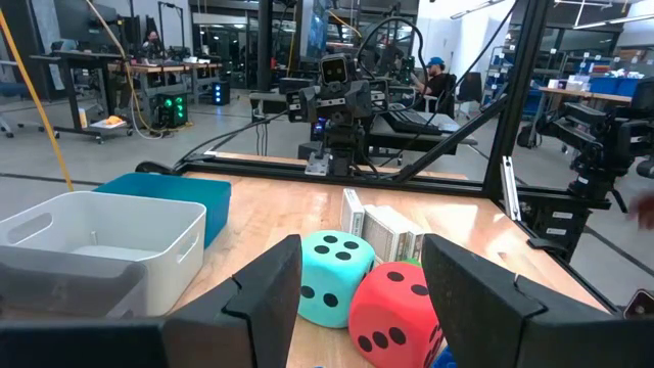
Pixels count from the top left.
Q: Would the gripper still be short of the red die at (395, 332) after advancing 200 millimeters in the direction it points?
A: No
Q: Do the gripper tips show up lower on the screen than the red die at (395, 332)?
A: No
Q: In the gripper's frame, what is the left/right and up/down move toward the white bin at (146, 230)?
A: Left 10.4 inches, then down 6.1 inches
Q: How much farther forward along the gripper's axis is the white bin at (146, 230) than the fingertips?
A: About 12.1 inches
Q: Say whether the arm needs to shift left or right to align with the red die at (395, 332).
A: Right
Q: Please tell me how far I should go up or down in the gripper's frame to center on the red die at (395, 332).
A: Down 6.5 inches
